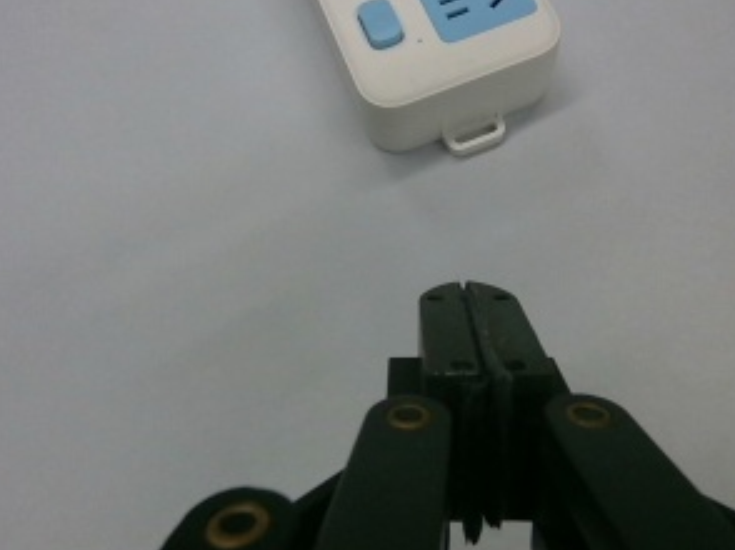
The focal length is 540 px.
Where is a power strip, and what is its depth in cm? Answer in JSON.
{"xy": [448, 51], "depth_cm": 17.5}
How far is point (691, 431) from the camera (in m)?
0.163
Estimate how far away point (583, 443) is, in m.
0.066
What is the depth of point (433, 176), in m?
0.195
